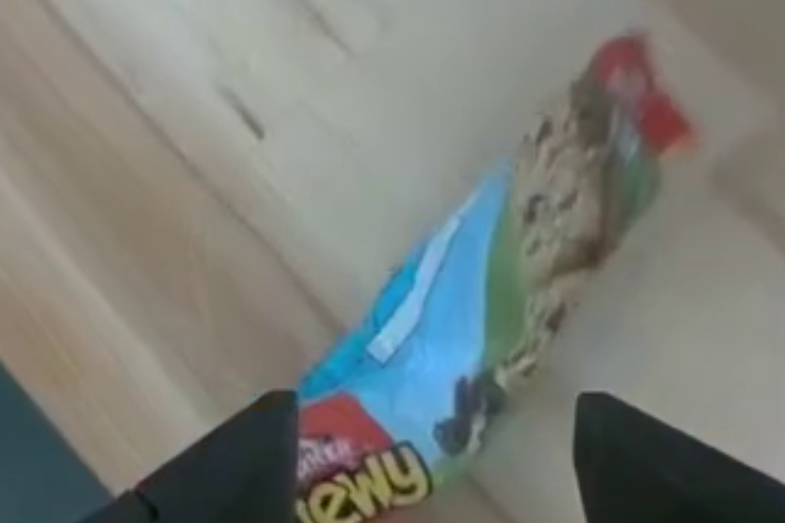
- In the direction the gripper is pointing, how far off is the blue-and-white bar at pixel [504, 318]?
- About 39mm.
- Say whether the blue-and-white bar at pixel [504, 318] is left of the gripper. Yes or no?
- No.
